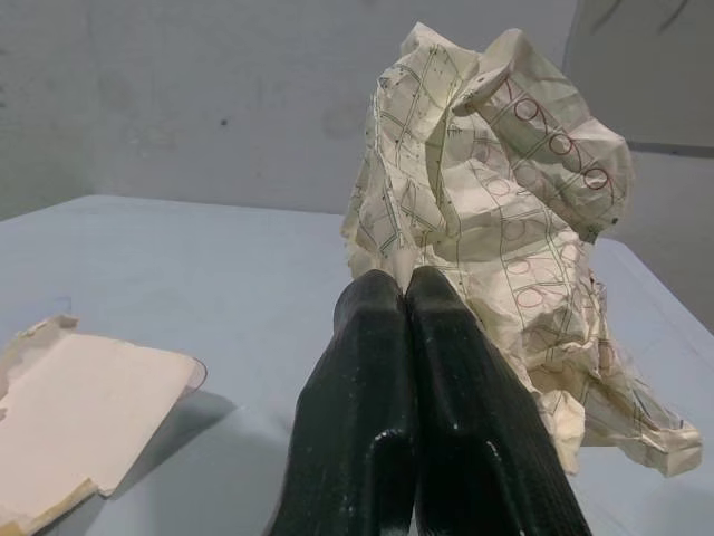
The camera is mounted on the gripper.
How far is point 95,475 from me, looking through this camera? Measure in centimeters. Somewhere near 19.7 cm.
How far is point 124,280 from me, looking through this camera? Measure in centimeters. Somewhere near 41.0 cm.
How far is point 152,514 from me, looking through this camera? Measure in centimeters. Somewhere near 19.1 cm.
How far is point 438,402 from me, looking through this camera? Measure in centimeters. Somewhere near 6.1 cm.
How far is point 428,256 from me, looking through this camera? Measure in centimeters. Somewhere near 13.1 cm.
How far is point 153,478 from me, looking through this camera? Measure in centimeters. Somewhere near 20.6 cm.
